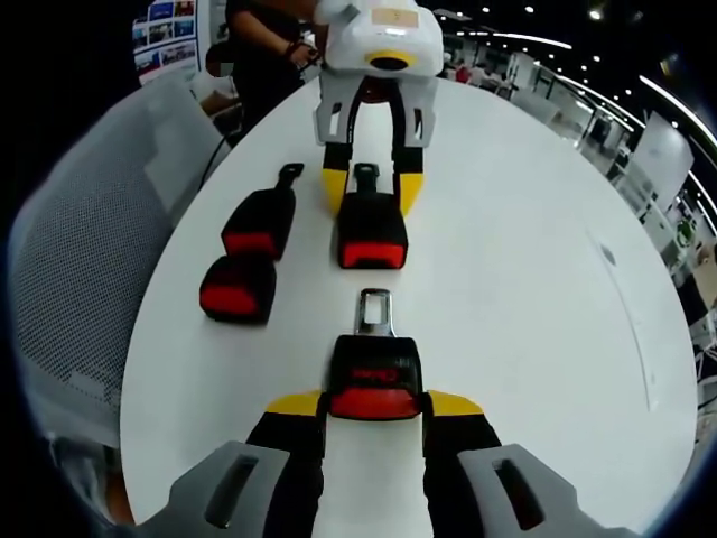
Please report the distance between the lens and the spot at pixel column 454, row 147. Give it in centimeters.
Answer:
34.5 cm
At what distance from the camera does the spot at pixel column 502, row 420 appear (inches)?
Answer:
5.0 in
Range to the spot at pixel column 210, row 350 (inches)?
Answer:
5.6 in
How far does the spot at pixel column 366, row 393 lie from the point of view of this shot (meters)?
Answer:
0.108 m
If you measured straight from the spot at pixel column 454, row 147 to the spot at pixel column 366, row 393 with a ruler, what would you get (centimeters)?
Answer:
39.8 cm
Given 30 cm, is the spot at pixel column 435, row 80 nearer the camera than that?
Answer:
Yes
